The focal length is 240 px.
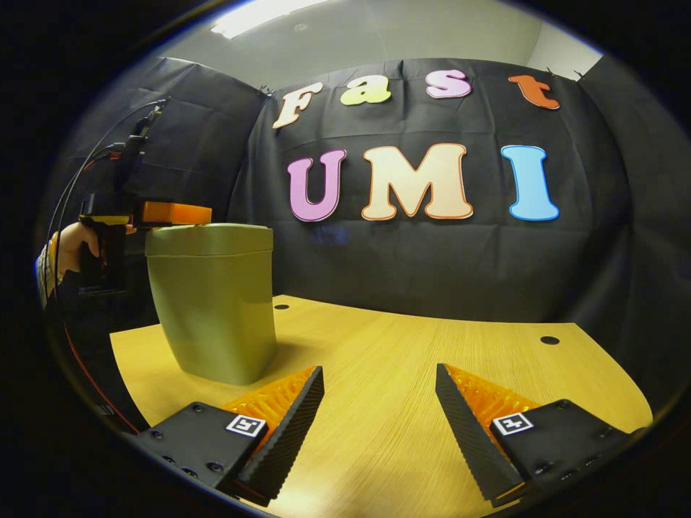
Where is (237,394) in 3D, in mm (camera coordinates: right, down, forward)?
(-182, 232, 264)

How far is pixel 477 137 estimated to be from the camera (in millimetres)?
545

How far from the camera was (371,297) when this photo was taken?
0.754 meters

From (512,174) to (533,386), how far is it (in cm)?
63.4

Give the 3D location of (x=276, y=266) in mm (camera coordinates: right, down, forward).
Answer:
(-313, 36, 989)

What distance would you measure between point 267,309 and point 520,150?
0.834 meters

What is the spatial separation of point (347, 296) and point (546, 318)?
68.1 cm

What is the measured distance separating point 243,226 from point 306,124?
925 mm

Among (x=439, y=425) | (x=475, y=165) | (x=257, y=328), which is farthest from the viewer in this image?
(x=475, y=165)

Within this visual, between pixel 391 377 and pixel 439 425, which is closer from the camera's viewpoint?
pixel 439 425

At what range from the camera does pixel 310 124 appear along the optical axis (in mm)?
901

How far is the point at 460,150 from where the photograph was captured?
1.902 feet

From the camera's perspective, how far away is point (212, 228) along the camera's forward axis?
0.255 m

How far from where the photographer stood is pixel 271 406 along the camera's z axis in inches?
3.44

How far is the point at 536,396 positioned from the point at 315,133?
3.935ft

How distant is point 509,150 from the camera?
1.608ft

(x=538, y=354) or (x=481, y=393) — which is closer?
(x=481, y=393)

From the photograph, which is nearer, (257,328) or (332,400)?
(332,400)

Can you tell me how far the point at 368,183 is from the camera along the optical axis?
0.744 metres

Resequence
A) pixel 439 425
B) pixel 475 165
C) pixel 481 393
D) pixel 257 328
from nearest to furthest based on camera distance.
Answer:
pixel 481 393, pixel 439 425, pixel 257 328, pixel 475 165

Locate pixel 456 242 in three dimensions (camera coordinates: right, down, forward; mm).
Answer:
(319, -56, 602)

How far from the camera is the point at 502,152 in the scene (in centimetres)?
50.5

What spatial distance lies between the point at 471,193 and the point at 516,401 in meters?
0.656
